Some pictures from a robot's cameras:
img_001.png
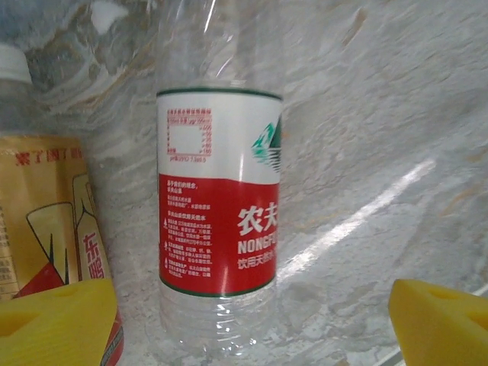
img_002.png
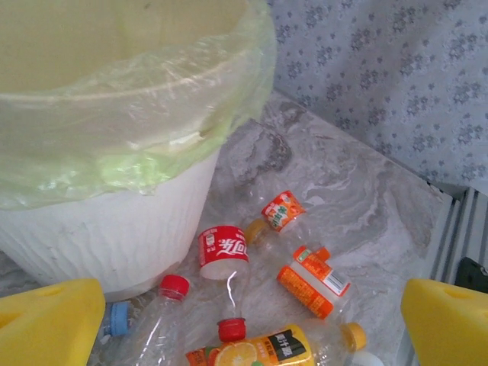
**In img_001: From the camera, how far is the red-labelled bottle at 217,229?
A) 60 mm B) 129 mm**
B) 129 mm

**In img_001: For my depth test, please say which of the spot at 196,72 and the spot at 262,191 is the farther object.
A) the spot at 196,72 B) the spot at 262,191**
A) the spot at 196,72

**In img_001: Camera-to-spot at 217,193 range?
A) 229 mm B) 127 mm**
B) 127 mm

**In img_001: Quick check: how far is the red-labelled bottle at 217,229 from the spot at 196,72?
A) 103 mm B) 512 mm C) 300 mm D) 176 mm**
A) 103 mm

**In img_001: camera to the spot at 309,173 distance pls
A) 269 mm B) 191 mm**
B) 191 mm

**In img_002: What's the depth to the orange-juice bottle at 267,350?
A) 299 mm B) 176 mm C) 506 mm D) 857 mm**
A) 299 mm

